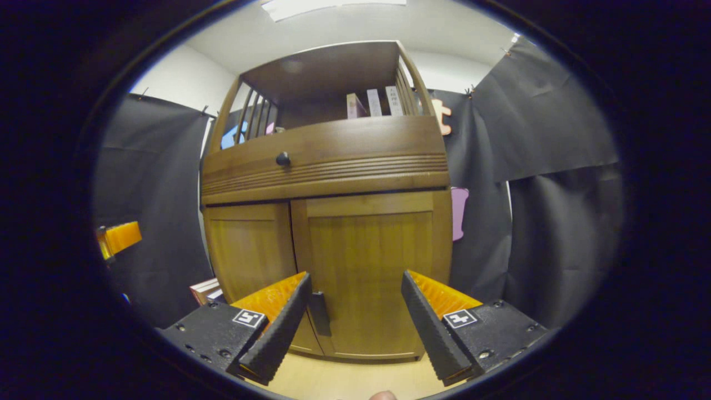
Measured from the camera, the small dark handle at [319, 314] is 11.3 inches away.
In this image, the depth of the point at [270, 299] is roughly 3.8 inches.
The point at [300, 255] lies at a distance from the small dark handle at [319, 314] of about 5.7 inches.
From the viewpoint of this photo, the point at [367, 230] is 11.2 inches away.
